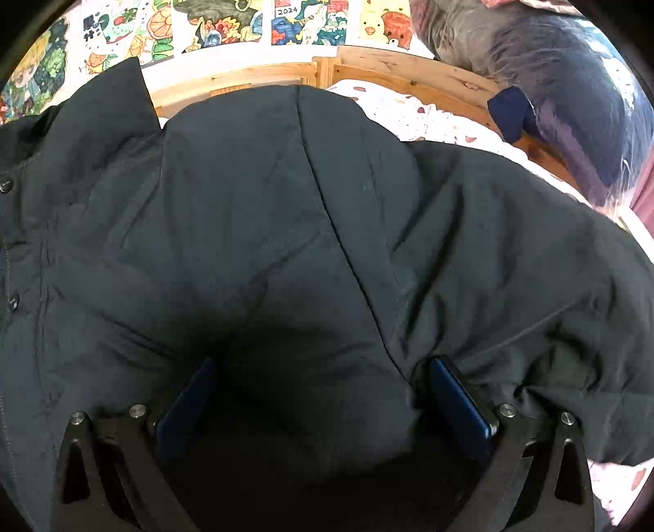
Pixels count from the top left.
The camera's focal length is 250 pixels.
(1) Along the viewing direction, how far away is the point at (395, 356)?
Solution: ~9.6 centimeters
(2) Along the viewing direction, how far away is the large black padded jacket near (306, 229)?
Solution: ~10.1 centimeters
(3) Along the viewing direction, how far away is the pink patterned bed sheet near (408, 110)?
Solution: ~20.6 centimeters
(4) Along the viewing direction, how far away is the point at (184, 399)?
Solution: ~7.5 centimeters
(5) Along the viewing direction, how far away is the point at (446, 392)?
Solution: ~8.4 centimeters
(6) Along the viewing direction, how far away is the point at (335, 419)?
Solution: ~8.3 centimeters
